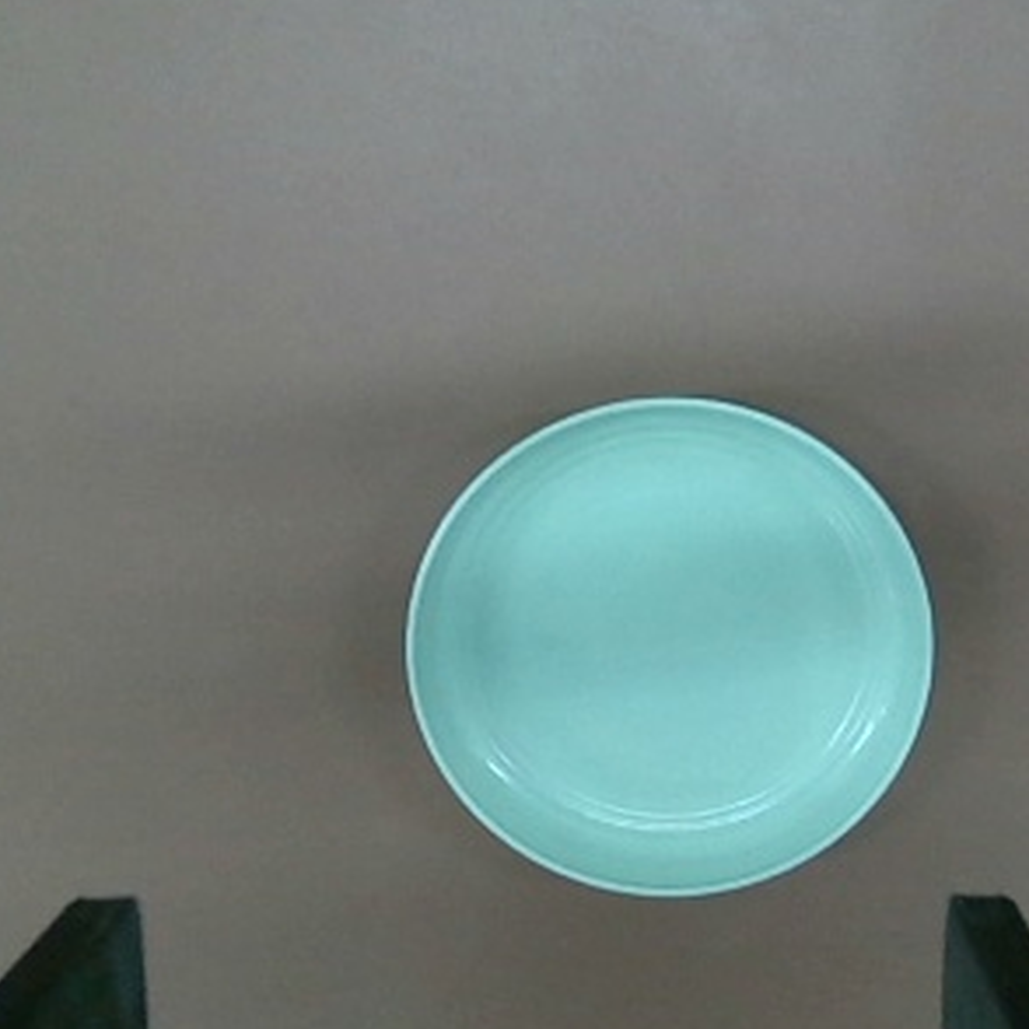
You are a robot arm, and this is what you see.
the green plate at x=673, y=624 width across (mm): 197
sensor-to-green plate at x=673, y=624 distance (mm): 529
